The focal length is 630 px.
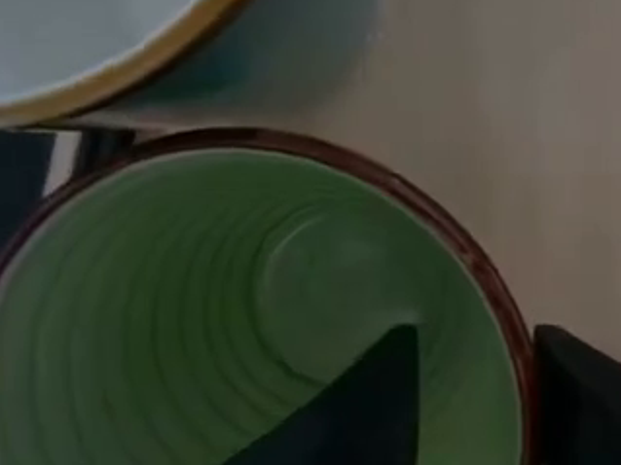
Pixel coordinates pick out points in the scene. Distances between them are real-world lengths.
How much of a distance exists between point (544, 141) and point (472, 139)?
0.021 metres

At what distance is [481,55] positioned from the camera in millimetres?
173

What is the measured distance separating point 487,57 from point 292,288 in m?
0.084

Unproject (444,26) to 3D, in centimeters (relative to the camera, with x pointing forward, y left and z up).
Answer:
(17.4, -3.8, 5.8)

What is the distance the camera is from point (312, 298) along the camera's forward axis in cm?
16.8

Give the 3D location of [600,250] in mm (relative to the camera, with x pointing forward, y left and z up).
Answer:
(171, -84, -5)

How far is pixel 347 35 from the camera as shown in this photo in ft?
0.593

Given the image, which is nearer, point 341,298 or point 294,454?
point 294,454

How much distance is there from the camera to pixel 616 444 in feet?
0.213

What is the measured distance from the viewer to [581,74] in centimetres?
16.7

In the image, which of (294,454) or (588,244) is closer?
(294,454)

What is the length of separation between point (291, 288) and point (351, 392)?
0.092 m

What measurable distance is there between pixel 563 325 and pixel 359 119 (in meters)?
0.085

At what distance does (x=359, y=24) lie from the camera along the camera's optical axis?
0.589 ft

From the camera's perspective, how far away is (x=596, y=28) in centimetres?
16.5

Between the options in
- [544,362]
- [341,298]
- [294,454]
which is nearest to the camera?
[294,454]

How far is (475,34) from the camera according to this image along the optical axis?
17.3 cm
